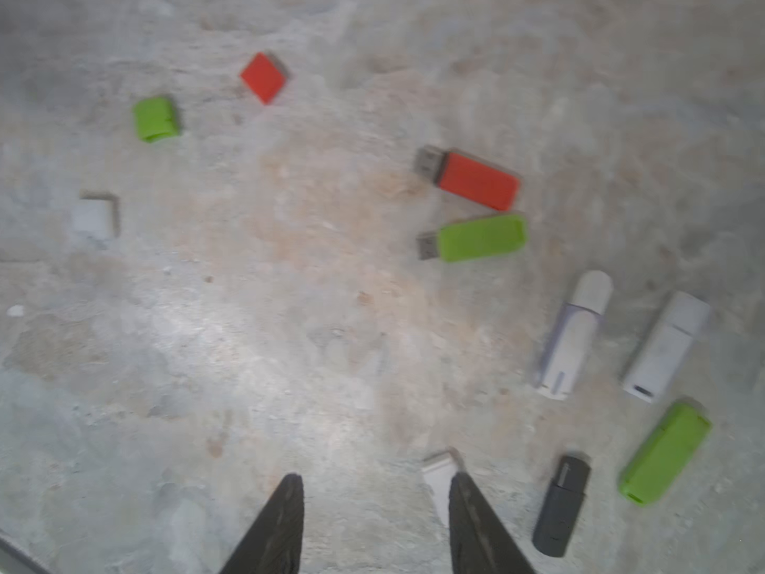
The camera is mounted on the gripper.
fingers -> the black usb drive at pixel (564, 499): lateral, vertical, depth? Answer: right 10.7 centimetres / down 10.4 centimetres / forward 6.9 centimetres
from the fingertips, is the white usb drive at pixel (581, 313) under 30 centimetres away Answer: yes
